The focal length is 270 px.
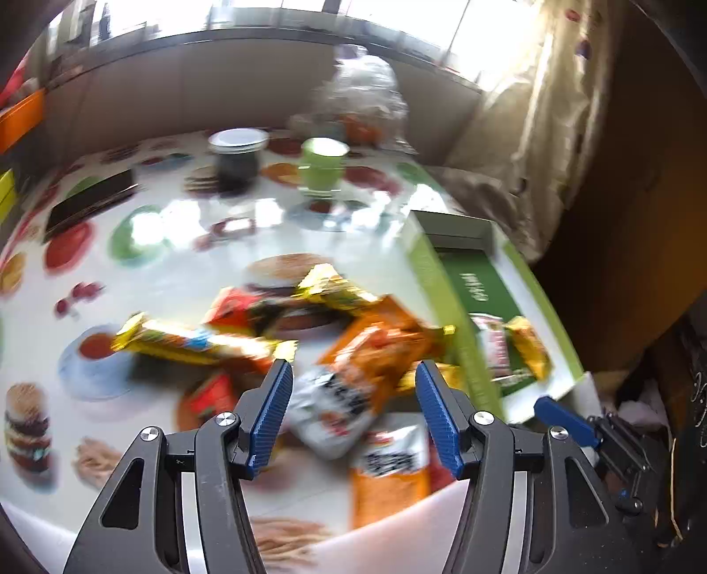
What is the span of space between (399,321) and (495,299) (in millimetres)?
154

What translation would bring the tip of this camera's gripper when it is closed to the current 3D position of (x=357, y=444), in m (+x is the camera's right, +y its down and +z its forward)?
(0.004, 0.064, 0.032)

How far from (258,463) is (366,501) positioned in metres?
0.114

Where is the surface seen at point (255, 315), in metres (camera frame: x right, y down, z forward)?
(-0.069, 0.013, 0.186)

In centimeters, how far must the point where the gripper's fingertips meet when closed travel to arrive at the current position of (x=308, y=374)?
4.7

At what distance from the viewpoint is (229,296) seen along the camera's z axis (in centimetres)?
20.2

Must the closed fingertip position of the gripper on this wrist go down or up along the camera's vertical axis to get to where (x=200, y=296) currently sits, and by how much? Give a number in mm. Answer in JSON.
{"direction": "up", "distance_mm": 35}

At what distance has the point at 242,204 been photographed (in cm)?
28.5

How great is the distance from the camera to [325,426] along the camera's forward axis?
0.497 ft

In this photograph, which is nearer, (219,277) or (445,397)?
(445,397)

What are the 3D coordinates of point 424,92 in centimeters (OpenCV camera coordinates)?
(18.4, -51.2, 52.4)

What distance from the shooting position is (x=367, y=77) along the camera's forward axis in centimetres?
35.0

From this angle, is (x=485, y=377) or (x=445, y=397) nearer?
(x=445, y=397)

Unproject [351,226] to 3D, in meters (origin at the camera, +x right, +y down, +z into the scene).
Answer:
(-0.001, -0.080, 0.303)

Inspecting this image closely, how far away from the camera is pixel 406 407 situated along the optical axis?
191 mm

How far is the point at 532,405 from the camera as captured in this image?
21.1 centimetres

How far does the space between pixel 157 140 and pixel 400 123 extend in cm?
46.2

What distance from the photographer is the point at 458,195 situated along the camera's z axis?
2.012 ft

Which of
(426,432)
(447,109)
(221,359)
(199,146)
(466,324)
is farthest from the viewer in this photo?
(447,109)

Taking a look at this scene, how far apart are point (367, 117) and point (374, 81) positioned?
0.072 meters

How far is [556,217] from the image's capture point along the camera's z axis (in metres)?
0.541

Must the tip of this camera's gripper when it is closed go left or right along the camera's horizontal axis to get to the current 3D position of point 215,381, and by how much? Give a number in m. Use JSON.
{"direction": "left", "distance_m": 0.084}

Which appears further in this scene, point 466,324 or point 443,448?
point 466,324

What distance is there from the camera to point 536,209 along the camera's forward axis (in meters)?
0.539

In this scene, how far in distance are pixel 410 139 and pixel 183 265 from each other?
25.22 inches

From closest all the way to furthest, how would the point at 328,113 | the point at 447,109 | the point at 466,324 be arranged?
the point at 466,324, the point at 328,113, the point at 447,109

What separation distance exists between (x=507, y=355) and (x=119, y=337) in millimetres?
346
